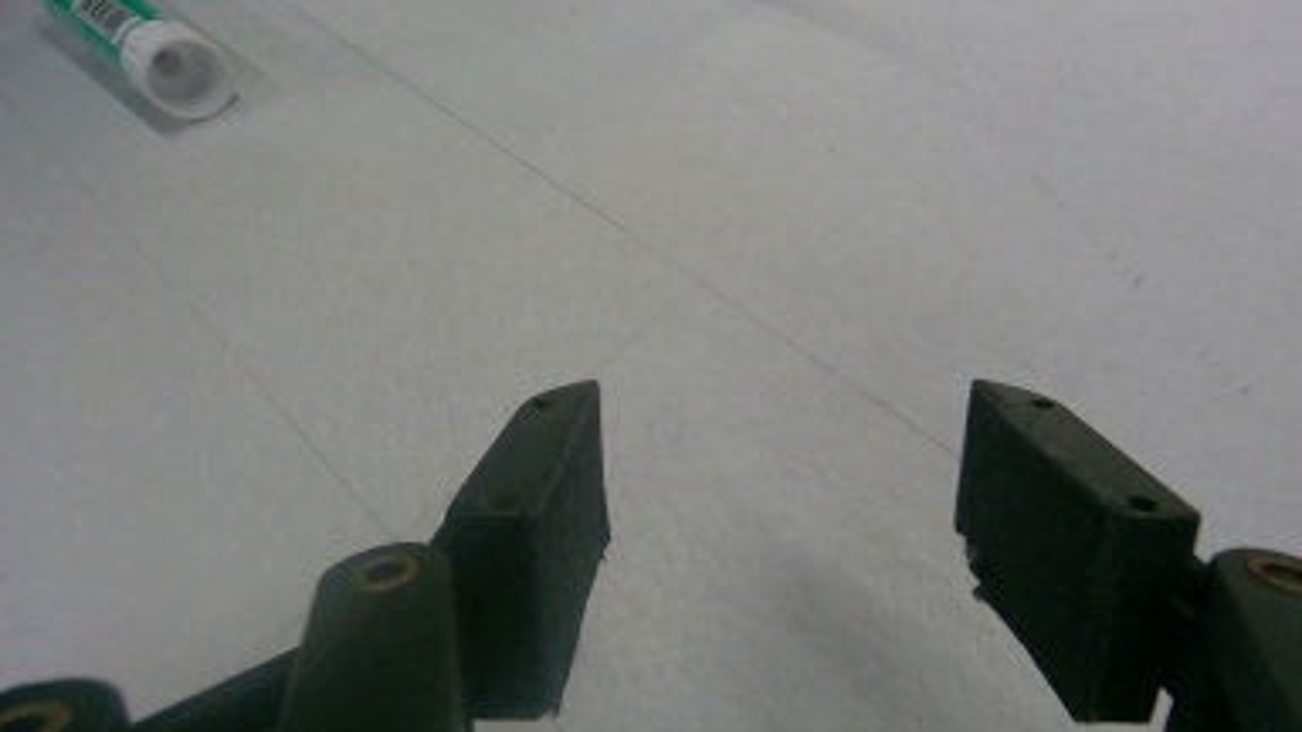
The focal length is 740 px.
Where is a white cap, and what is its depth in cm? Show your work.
Location: (171, 62)
Edge pixels: (148, 97), (203, 42)
Span in the image = sqrt((203 - 148)^2 + (97 - 42)^2) = 78 px
Physical span: about 2.3 cm
Depth = focal length * physical span / span in the image = 740 * 2.3 / 78 = 21.8 cm
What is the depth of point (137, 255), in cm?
20.1
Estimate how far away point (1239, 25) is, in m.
0.24
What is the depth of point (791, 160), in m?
0.21
